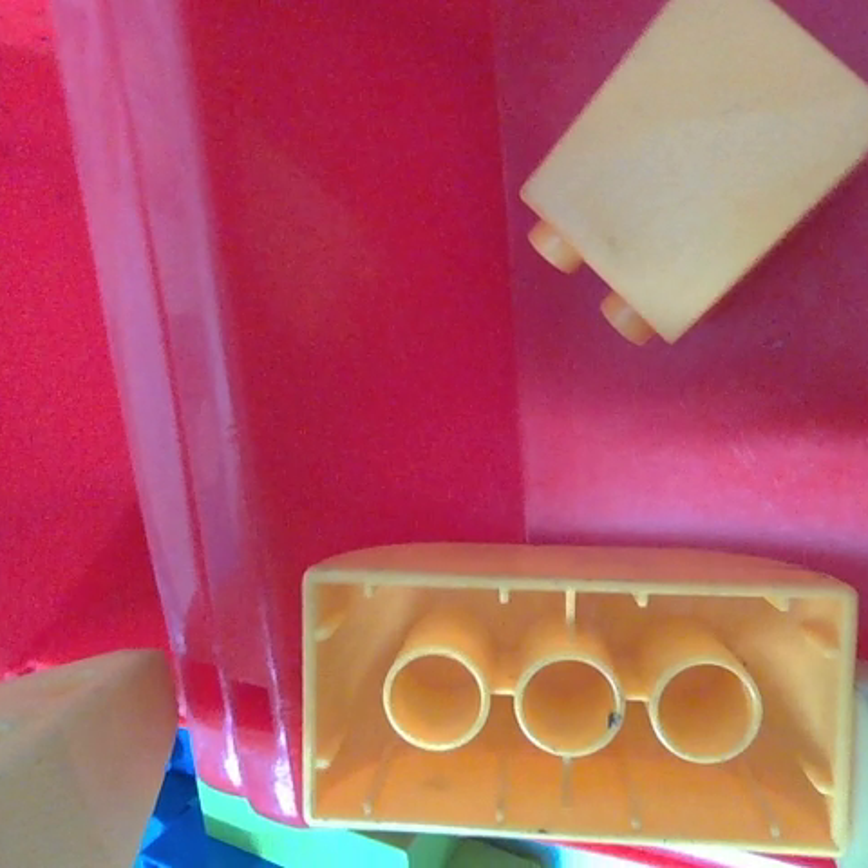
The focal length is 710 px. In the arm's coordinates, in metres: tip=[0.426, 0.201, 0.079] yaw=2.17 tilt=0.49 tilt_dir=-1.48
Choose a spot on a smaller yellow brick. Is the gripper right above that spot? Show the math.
Smaller yellow brick: pixel (709, 152)
Where the gripper would land: (489, 688)
Offset right in the picture ≈ 0.020 m
Offset up in the picture ≈ 0.068 m
Picture right, in the arm's axes = (cos(yaw), sin(yaw)) = (cos(2.17), sin(2.17)) = (-0.564, 0.826)
Picture up, in the arm's axes = (-sin(yaw), cos(yaw)) = (-0.826, -0.564)
Move = offset right × picture right + offset up × picture up = 0.020 × (-0.564, 0.826) + 0.068 × (-0.826, -0.564) = (-0.067, -0.022) m
New position = tip + move = (0.426, 0.201) + (-0.067, -0.022) = (0.359, 0.179) m
Length of the move = √((-0.067)² + (-0.022)²) = 0.071 m
Lined up (within 0.02 m)? 0.071 ≥ 0.02, so no
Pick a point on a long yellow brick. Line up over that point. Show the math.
Long yellow brick: pixel (577, 599)
Where the gripper would land: (489, 688)
Offset right in the picture ≈ 0.012 m
Offset up in the picture ≈ 0.018 m
Picture right, in the arm's axes = (cos(yaw), sin(yaw)) = (cos(2.17), sin(2.17)) = (-0.564, 0.826)
Picture up, in the arm's axes = (-sin(yaw), cos(yaw)) = (-0.826, -0.564)
Move = offset right × picture right + offset up × picture up = 0.012 × (-0.564, 0.826) + 0.018 × (-0.826, -0.564) = (-0.022, 0.000) m
New position = tip + move = (0.426, 0.201) + (-0.022, 0.000) = (0.404, 0.201) m
Length of the move = √((-0.022)² + 0.000²) = 0.022 m
Already lined up (within 0.02 m)? 0.022 ≥ 0.02, so no
